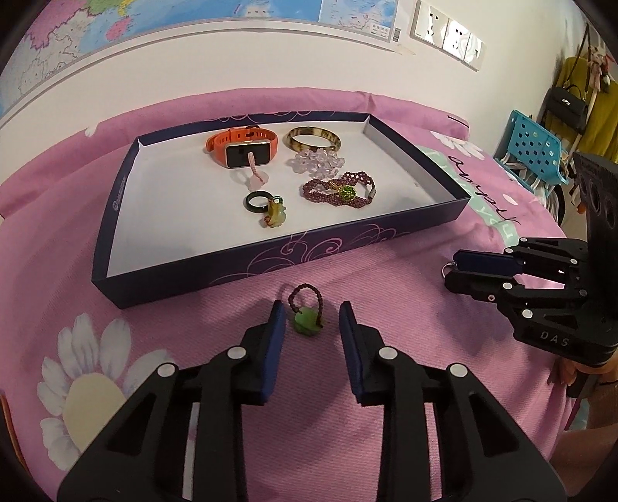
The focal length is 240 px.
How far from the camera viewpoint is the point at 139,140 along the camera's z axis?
0.18 meters

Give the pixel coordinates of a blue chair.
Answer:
[533, 151]

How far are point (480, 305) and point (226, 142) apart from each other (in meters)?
0.28

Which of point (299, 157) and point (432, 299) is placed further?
point (299, 157)

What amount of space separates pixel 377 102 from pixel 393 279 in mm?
340

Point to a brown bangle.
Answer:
(313, 139)

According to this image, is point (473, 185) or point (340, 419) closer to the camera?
point (340, 419)

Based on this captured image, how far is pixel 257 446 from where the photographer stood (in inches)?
3.15

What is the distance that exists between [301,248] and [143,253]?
4.28 inches

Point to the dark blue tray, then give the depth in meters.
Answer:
(240,267), 0.126 meters

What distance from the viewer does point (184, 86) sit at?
0.754 feet

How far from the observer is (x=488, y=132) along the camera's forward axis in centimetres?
53.9

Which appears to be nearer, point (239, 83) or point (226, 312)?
point (226, 312)

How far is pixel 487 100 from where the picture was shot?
0.43m

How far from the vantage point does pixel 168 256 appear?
13.6 centimetres

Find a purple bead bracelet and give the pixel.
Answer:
[340, 191]

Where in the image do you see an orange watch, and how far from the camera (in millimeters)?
(243, 149), 193 millimeters

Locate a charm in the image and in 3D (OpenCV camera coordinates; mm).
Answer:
(276,214), at (-24, -24, 159)

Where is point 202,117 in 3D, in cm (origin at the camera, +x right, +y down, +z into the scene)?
(-14.4, -17.5, 25.6)

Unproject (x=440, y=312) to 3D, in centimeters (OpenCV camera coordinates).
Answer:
(8.8, 4.3, 14.1)

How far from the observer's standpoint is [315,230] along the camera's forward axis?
0.13m

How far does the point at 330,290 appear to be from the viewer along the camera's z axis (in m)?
0.14

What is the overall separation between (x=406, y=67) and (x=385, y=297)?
428mm
